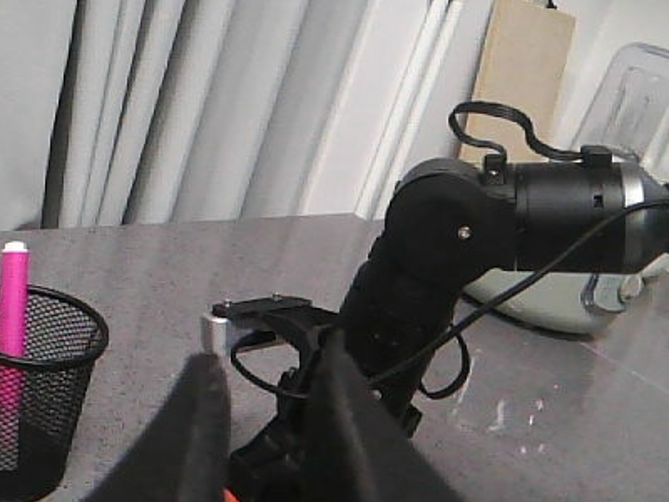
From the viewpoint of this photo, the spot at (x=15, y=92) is 746 millimeters away.
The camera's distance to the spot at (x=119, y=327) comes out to 681 millimeters.
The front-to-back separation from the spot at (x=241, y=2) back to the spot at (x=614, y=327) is 207 millimeters.
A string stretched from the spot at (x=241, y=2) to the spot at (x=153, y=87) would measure 146 millimeters.
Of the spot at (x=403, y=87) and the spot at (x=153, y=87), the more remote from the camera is the spot at (x=403, y=87).
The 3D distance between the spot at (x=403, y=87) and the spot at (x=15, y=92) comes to 568 millimeters.
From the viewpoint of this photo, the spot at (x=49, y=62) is 752 millimeters away.
